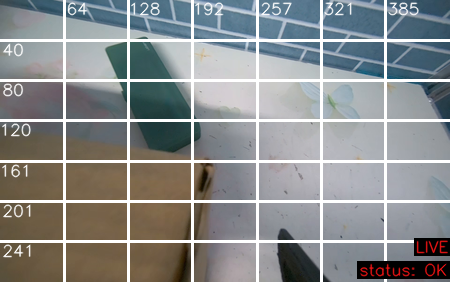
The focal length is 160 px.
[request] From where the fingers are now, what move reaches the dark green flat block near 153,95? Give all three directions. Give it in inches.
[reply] left 4.1; up 1.9; forward 6.7
